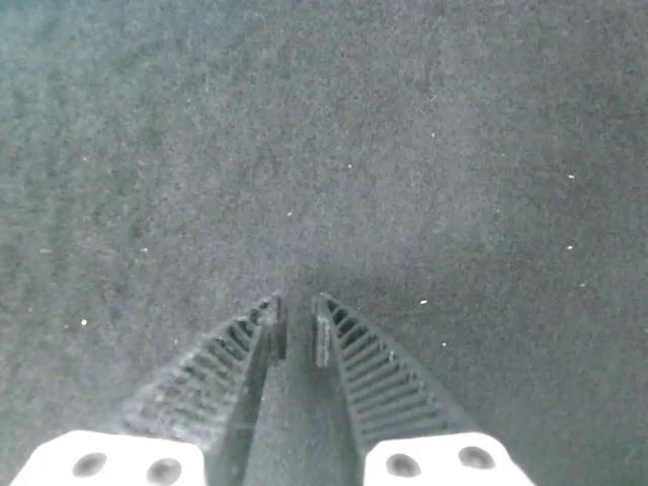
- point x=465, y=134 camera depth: 14.8 centimetres.
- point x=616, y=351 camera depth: 14.3 centimetres.
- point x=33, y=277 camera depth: 13.8 centimetres.
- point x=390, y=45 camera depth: 14.9 centimetres.
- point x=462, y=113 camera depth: 14.8 centimetres.
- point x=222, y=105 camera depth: 14.5 centimetres.
